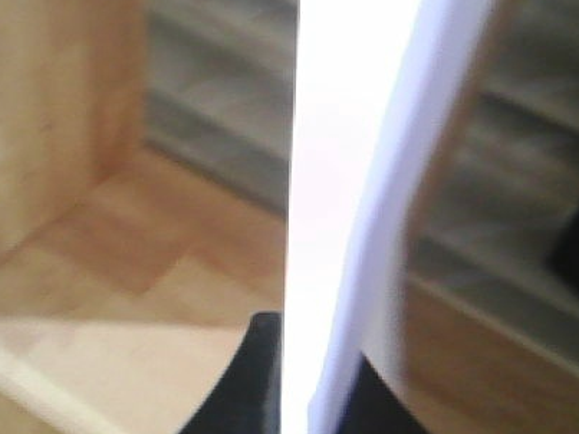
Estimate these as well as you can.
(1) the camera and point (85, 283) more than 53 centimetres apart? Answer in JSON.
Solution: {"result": true}
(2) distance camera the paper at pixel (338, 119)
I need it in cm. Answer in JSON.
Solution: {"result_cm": 6.4}
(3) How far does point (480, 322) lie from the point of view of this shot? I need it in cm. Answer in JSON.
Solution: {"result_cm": 73.4}
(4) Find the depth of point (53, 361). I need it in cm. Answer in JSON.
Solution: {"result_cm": 61.2}
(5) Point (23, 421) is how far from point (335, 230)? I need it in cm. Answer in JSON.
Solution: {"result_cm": 87.8}
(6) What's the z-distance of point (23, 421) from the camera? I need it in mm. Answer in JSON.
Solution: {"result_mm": 853}
